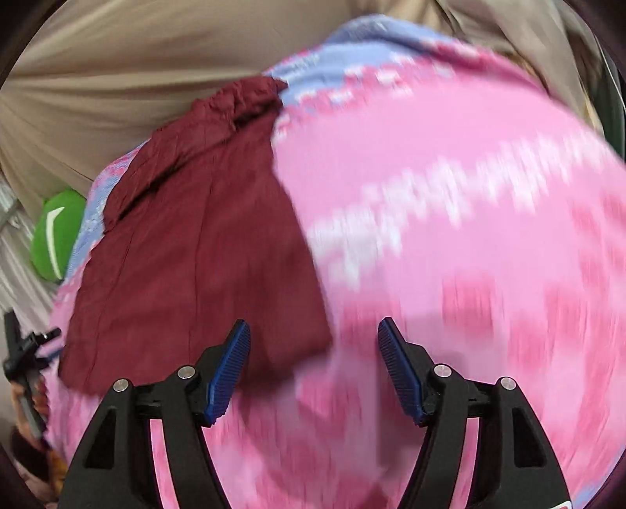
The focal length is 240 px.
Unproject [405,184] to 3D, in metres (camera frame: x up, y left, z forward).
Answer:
(0.068, -0.081, 0.191)

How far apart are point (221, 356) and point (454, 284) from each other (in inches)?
5.43

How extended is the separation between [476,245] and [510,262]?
0.029 meters

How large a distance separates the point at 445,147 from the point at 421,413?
0.793 feet

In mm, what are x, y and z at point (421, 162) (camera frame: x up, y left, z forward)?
(97, -105, 201)

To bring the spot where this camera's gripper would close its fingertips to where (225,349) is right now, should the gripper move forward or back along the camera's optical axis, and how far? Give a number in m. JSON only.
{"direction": "back", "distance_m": 0.037}

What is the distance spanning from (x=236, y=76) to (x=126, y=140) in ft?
1.288

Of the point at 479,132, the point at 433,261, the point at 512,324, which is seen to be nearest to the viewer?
the point at 512,324

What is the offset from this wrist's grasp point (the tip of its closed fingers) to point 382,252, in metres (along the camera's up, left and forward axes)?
(0.044, -0.047, 0.033)

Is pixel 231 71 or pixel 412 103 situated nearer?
pixel 412 103

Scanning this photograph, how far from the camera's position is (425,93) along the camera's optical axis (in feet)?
0.851

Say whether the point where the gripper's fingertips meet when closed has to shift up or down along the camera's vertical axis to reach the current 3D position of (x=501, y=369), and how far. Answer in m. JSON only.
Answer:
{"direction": "down", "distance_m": 0.025}

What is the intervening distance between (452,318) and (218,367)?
0.127 m

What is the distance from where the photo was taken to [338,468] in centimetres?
9.0

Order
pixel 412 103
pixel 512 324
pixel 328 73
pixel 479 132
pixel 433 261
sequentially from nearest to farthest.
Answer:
pixel 512 324 → pixel 433 261 → pixel 479 132 → pixel 412 103 → pixel 328 73

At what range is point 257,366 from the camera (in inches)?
5.21

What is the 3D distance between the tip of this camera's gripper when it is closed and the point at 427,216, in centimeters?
11.8

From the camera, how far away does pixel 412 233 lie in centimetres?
16.3

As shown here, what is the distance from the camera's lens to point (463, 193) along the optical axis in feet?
0.548

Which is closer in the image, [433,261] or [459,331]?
[459,331]

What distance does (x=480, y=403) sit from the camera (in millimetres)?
60

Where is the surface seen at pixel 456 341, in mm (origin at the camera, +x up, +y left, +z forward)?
(-46, -83, 116)

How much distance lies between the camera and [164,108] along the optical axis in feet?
1.510

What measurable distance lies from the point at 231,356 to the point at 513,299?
0.541 ft

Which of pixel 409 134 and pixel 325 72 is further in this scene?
pixel 325 72

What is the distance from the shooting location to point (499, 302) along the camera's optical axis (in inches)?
4.56

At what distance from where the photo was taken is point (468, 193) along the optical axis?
0.165 metres
